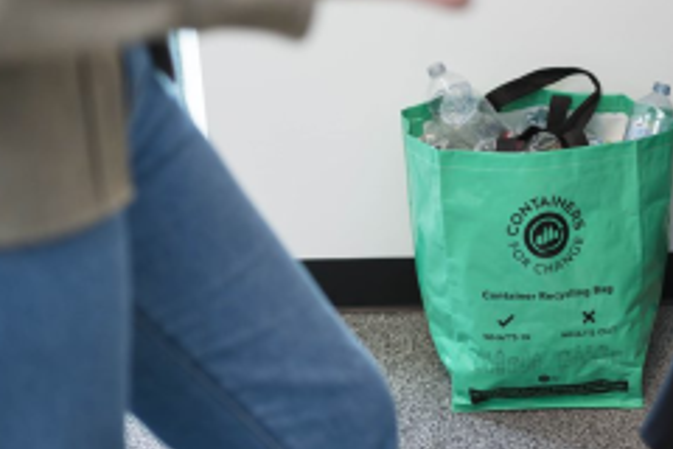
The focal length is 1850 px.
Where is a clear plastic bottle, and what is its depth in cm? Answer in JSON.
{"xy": [461, 110], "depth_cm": 214.3}
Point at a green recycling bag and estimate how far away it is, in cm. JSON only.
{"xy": [542, 265], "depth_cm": 203.4}
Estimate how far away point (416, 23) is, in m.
2.192
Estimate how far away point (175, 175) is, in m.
1.261
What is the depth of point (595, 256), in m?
2.046
